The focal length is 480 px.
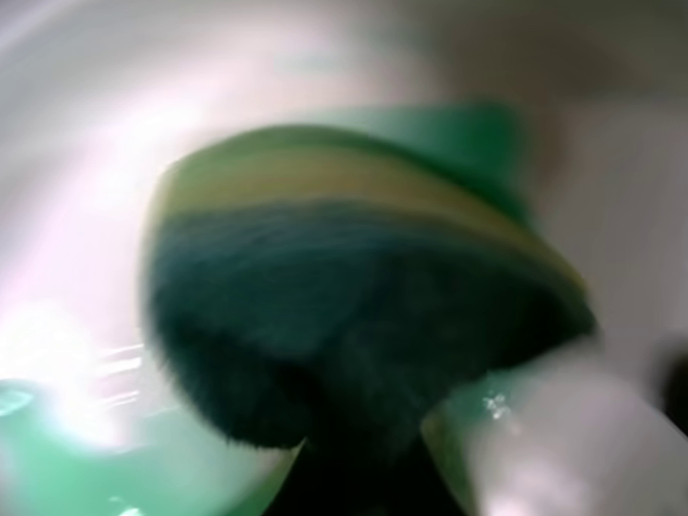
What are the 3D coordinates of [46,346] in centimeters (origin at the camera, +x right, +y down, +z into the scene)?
(-5.9, 1.8, 9.8)

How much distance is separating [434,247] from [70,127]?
0.07m

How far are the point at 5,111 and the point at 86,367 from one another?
0.05m

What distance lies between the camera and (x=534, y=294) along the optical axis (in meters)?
0.12

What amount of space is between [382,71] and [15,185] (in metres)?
0.07

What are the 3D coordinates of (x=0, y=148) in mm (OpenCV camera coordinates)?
(-57, -18, 82)

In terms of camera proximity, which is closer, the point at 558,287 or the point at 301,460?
the point at 301,460

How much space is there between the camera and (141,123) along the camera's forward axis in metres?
0.09

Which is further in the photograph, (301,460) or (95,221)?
(95,221)

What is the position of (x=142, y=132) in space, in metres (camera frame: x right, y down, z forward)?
(-0.035, -0.022, 0.086)

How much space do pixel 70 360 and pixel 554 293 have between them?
0.11m

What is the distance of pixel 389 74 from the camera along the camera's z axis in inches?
3.48

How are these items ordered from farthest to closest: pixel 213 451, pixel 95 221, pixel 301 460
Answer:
pixel 213 451 > pixel 95 221 > pixel 301 460

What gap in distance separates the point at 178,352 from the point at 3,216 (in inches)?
1.61

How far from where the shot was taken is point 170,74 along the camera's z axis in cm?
8.3

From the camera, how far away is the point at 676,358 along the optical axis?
12.0 centimetres

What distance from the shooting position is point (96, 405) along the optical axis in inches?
4.12

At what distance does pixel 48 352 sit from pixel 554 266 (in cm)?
11.5

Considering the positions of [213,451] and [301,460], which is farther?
[213,451]

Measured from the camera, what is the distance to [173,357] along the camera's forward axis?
4.12 inches

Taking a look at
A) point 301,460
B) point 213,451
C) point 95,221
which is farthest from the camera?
point 213,451

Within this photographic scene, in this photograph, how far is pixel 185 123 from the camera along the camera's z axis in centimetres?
8.7

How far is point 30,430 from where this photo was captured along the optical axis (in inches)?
4.06
